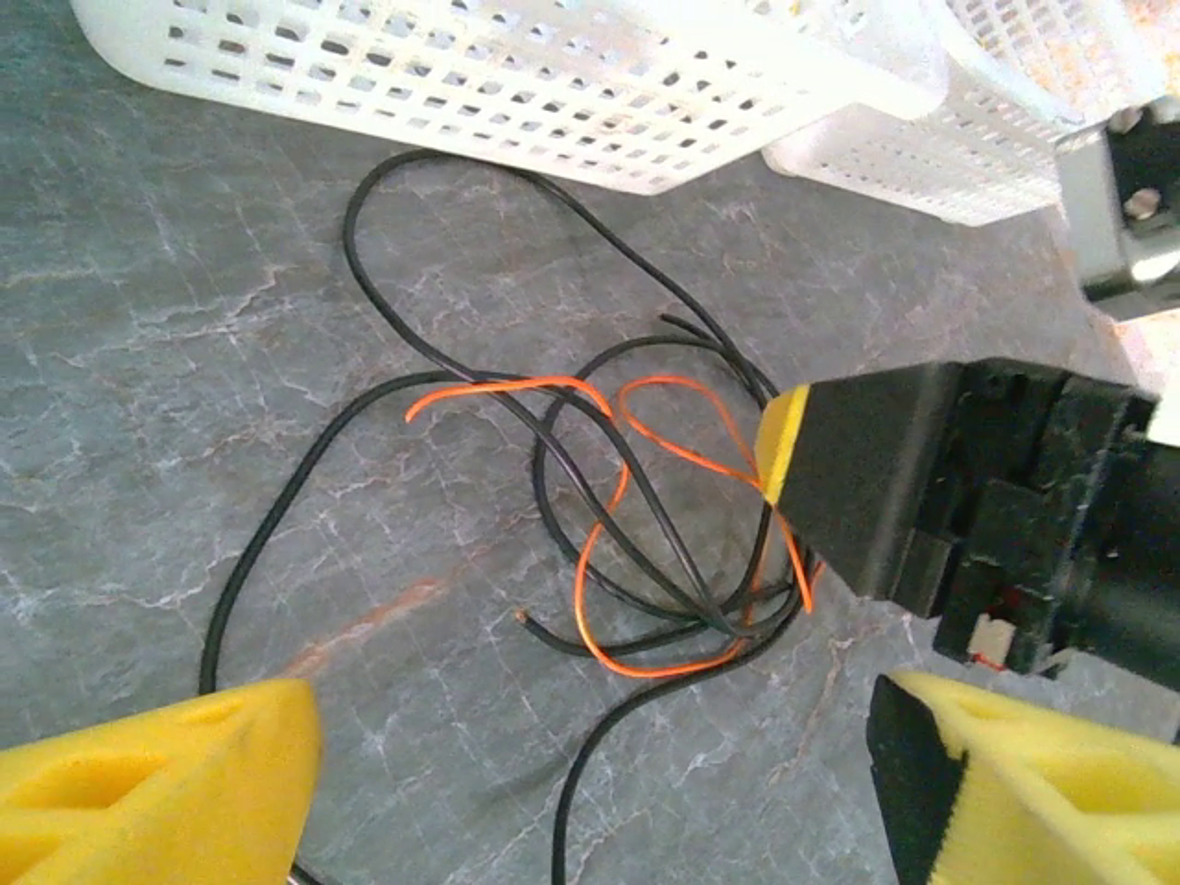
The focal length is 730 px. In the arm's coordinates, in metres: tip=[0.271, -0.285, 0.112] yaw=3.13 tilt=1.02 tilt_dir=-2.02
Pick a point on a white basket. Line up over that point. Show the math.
White basket: at (633, 96)
Spot straight below the gripper: (352, 741)
Error right in the image ≈ 0.037 m
Error up in the image ≈ 0.167 m
Image right, in the arm's axes = (cos(yaw), sin(yaw)) = (cos(3.13), sin(3.13)) = (-1.000, 0.012)
Image up, in the arm's axes = (-sin(yaw), cos(yaw)) = (-0.012, -1.000)
Move = error right × image right + error up × image up = 0.037 × (-1.000, 0.012) + 0.167 × (-0.012, -1.000) = (-0.039, -0.167) m
New position = tip + move = (0.271, -0.285) + (-0.039, -0.167) = (0.232, -0.452) m
Distance to move = √((-0.039)² + (-0.167)²) = 0.171 m
Lined up to begin with (within 0.02 m)? 0.171 ≥ 0.02, so no
